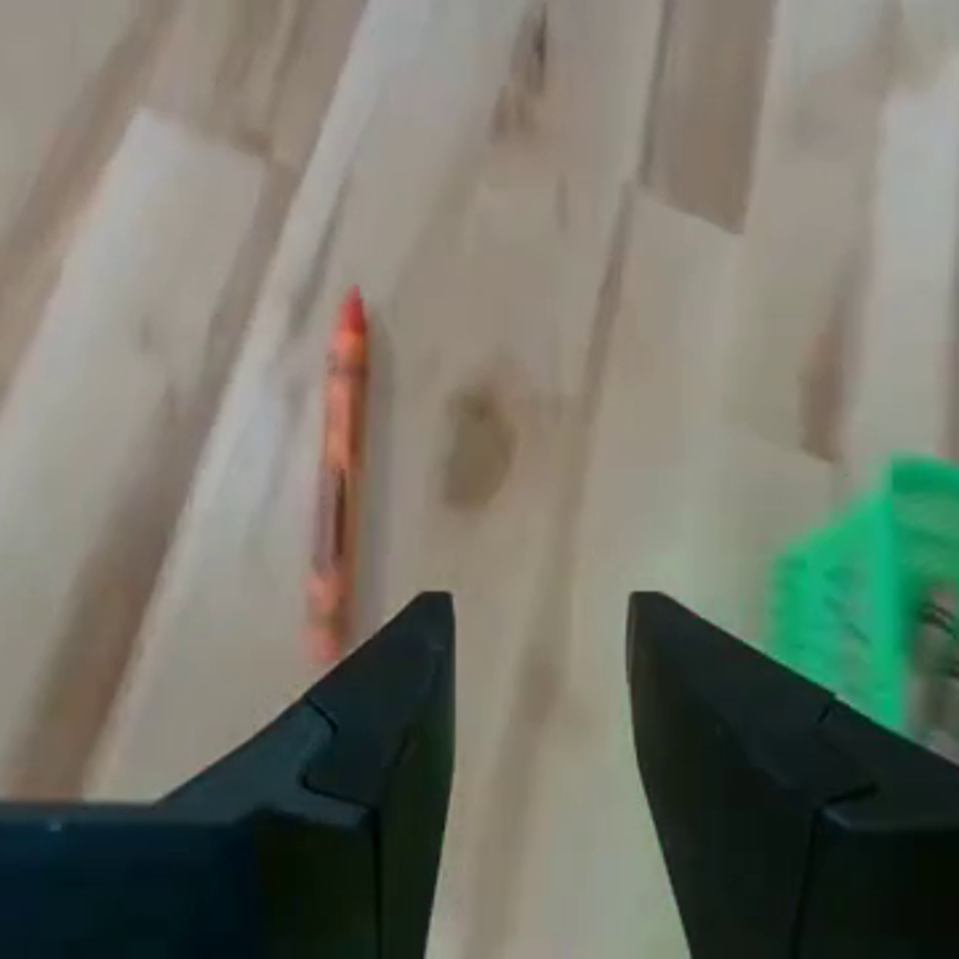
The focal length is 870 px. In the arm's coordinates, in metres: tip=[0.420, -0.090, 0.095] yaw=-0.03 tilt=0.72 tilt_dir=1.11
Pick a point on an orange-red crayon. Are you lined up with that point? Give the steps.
Orange-red crayon: pixel (344, 382)
Going straight down, the gripper lands at: (366, 691)
Error right in the picture ≈ -0.010 m
Error up in the picture ≈ 0.073 m
Picture right, in the arm's axes = (cos(yaw), sin(yaw)) = (cos(-0.03), sin(-0.03)) = (1.000, -0.030)
Picture up, in the arm's axes = (-sin(yaw), cos(yaw)) = (0.030, 1.000)
Move = error right × picture right + error up × picture up = -0.010 × (1.000, -0.030) + 0.073 × (0.030, 1.000) = (-0.008, 0.073) m
Goal = tip + move = (0.420, -0.090) + (-0.008, 0.073) = (0.412, -0.017) m
Distance to move = √((-0.008)² + 0.073²) = 0.073 m
Lined up (within 0.02 m)? 0.073 ≥ 0.02, so no
